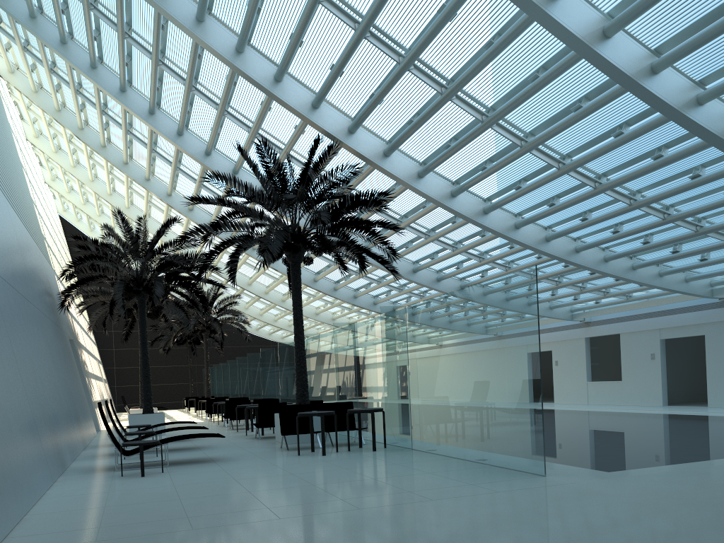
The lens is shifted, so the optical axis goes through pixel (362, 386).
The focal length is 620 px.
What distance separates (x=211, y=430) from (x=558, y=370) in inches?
577

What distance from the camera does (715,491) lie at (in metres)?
6.33

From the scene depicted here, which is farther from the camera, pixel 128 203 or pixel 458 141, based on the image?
pixel 128 203

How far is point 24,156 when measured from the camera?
23.3 m

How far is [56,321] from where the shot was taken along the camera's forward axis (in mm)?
17079

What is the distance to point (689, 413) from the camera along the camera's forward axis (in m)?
17.3

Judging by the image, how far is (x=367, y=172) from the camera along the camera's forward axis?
1546 cm

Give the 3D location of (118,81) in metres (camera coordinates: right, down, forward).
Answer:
(-7.12, -8.90, 18.02)

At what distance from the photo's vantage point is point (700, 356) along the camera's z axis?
22759mm

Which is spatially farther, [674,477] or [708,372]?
[708,372]

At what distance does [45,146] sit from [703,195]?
90.2 ft

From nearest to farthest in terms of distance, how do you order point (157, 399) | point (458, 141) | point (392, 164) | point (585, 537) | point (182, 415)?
point (585, 537), point (458, 141), point (392, 164), point (182, 415), point (157, 399)

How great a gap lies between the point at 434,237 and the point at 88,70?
11.1 m

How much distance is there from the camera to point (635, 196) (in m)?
13.3

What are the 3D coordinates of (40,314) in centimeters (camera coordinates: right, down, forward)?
(-711, -158, 1363)

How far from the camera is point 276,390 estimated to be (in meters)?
22.0

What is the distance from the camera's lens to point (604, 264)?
54.1 ft

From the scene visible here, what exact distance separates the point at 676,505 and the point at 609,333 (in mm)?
18499

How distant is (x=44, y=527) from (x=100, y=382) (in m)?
26.8

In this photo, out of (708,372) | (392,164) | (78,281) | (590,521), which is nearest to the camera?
(590,521)

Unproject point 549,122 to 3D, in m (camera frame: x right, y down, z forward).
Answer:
(3.56, -5.00, 11.70)

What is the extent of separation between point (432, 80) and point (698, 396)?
16874 mm

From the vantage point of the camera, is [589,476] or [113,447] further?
[113,447]
